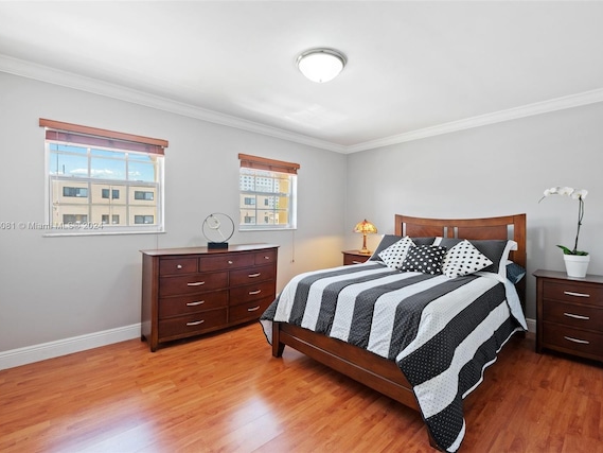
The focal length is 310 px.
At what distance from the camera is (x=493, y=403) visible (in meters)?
1.99

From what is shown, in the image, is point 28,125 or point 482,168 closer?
point 28,125

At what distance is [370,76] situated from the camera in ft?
8.48

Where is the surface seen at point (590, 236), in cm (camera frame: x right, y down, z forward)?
(278, 9, 289)

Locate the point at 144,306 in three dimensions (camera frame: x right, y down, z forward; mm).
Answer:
(-1526, 774, 3010)

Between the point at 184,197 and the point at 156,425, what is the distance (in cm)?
221

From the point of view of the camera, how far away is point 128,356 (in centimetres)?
268

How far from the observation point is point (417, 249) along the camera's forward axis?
3071 mm

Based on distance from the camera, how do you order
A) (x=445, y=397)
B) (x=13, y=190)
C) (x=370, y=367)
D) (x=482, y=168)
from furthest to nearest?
(x=482, y=168)
(x=13, y=190)
(x=370, y=367)
(x=445, y=397)

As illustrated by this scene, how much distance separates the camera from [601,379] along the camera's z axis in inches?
90.5

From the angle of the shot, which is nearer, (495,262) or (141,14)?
(141,14)

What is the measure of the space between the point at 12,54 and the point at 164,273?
6.60 ft

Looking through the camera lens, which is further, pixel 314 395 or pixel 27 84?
pixel 27 84

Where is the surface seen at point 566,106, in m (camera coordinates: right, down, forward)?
(2.63, -1.19, 2.99)

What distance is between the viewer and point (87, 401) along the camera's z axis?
2.02 meters

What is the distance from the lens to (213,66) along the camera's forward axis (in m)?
2.48

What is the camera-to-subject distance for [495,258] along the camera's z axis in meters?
2.86

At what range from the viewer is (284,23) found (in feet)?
6.28

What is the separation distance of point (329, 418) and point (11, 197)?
2.90 m

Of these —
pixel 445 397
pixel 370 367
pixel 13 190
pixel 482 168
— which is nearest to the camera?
pixel 445 397

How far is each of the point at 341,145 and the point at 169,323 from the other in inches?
141

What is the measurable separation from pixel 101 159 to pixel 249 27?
195cm

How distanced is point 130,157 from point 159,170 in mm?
282
